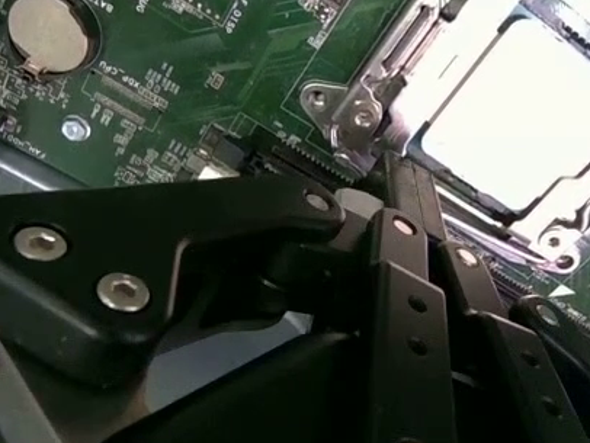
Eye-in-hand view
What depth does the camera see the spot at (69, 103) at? 17.1 centimeters
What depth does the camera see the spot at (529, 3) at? 13.7 centimeters
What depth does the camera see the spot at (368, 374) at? 7.7 centimeters
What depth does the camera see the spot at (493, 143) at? 15.3 centimeters
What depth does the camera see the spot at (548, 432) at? 7.7 centimeters
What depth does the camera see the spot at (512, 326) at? 10.0 centimeters
